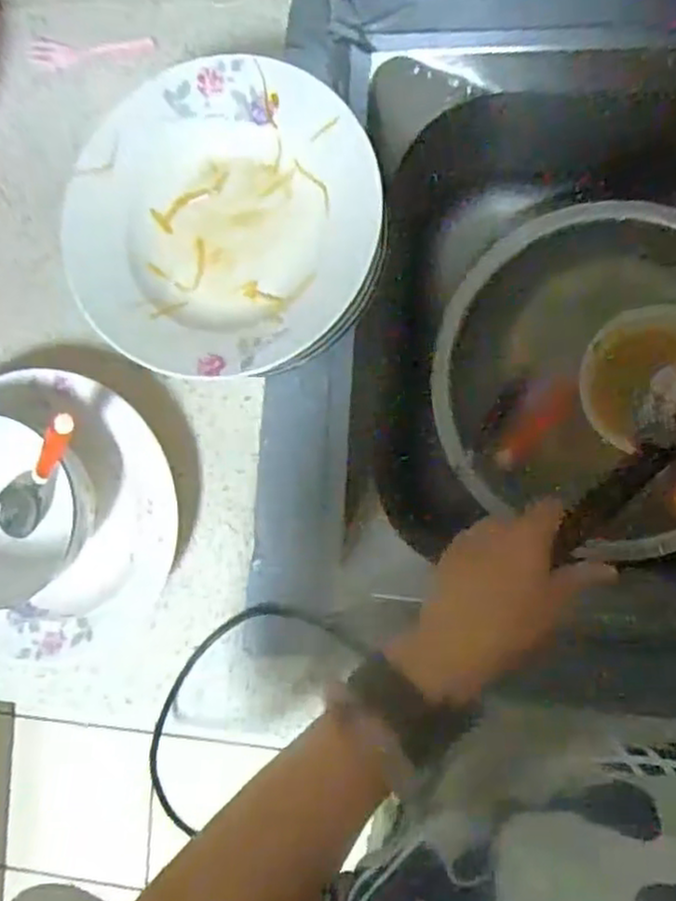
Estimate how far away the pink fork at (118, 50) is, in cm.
51.7
